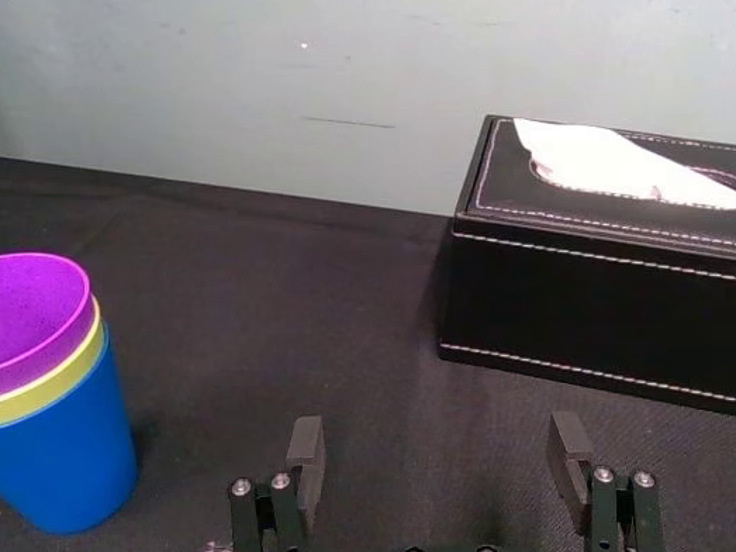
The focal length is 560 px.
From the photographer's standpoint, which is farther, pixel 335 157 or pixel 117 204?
pixel 335 157

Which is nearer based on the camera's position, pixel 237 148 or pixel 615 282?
pixel 615 282

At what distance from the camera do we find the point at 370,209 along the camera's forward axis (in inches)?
17.14

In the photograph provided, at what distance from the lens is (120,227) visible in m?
0.418

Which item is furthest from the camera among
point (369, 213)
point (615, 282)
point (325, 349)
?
point (369, 213)

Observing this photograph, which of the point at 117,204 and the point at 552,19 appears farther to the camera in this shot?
the point at 552,19

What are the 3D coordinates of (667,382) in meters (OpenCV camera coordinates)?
(0.154, 0.055, 0.276)

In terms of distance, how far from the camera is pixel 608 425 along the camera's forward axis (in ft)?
0.898

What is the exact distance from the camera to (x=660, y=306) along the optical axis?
0.250 metres

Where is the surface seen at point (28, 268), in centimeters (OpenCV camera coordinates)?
(-12.7, -0.3, 21.4)

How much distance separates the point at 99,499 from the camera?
9.07 inches

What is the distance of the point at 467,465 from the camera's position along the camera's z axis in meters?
0.258

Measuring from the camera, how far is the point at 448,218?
1.393 feet

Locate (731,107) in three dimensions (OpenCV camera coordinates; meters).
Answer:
(0.378, -0.175, 0.546)

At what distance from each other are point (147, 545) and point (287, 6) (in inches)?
22.18

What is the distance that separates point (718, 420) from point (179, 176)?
0.734 meters

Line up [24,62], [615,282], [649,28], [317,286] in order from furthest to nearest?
[24,62] > [649,28] > [317,286] > [615,282]

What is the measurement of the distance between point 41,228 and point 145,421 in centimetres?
21.6

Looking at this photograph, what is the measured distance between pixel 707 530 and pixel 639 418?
0.059 meters

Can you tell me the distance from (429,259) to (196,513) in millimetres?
215

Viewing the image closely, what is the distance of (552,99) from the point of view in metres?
0.593

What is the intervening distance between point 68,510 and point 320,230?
241 millimetres

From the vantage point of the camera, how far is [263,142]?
735 mm
